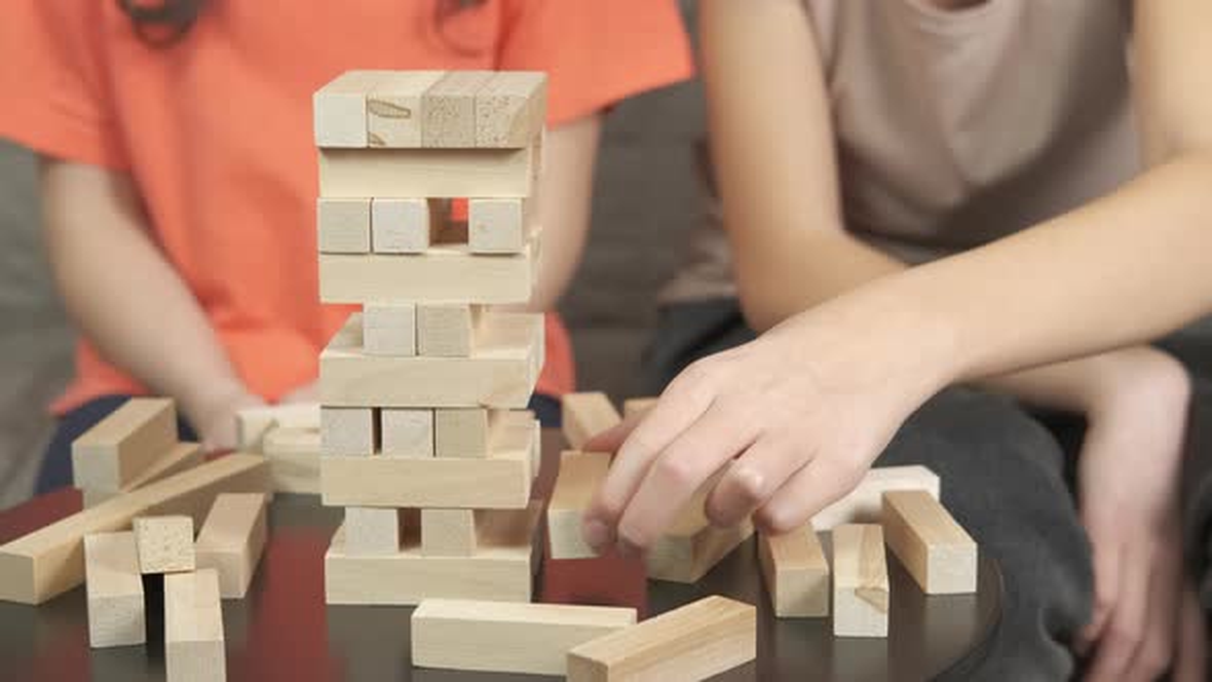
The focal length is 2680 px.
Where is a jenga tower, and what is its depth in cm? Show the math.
Position in the image: (430, 331)
Endpoints: (430, 72), (430, 594)
Apparent size = 594 - 72 = 522 px
True size ≈ 19.3 cm
Depth = focal length × true size / apparent size = 2680 × 19.3 / 522 = 99.1 cm
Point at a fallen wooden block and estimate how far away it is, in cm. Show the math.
Position in the image: (508, 633)
Endpoints: (413, 639), (633, 623)
Apparent size = √((633 - 413)² + (639 - 623)²) = 221 px
True size ≈ 7.9 cm
Depth = focal length × true size / apparent size = 2680 × 7.9 / 221 = 95.8 cm
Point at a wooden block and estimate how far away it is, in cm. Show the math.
Position in the image: (438, 374)
Endpoints: (321, 381), (541, 360)
Apparent size = √((541 - 321)² + (381 - 360)²) = 221 px
True size ≈ 8.2 cm
Depth = focal length × true size / apparent size = 2680 × 8.2 / 221 = 99.4 cm
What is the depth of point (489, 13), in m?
1.479
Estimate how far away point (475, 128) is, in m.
0.977
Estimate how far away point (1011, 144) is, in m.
1.419
